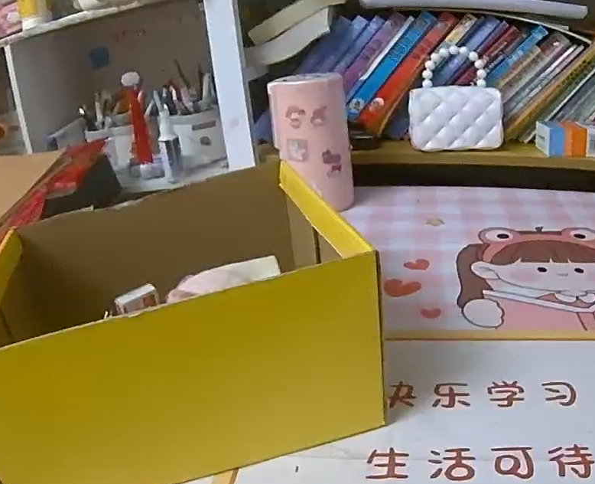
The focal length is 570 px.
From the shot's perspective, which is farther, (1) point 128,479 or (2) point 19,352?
(1) point 128,479

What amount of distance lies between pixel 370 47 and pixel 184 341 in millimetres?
625

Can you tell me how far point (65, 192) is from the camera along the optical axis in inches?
30.39

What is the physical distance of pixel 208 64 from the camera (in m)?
1.05

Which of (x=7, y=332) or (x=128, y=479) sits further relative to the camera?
(x=7, y=332)

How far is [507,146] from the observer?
769mm

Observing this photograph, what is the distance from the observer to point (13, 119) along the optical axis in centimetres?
96.1

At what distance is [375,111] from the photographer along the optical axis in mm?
807

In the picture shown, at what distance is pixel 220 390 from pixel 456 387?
16.5cm

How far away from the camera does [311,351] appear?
0.30 meters

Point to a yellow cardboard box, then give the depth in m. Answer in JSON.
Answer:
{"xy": [171, 386], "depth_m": 0.288}

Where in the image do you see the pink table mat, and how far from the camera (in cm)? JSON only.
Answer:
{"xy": [577, 432], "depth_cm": 30.8}

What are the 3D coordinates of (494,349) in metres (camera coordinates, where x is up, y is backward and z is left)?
(-0.077, -0.399, -0.145)

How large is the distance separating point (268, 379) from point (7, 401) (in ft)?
0.47

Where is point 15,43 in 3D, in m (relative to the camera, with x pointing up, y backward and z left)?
(0.369, -0.878, 0.491)

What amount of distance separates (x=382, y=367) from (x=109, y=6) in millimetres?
658

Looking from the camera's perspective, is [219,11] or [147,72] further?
[147,72]

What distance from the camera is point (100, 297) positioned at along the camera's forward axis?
48.0 centimetres

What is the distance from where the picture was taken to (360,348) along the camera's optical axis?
0.31 metres

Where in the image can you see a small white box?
[136,299]
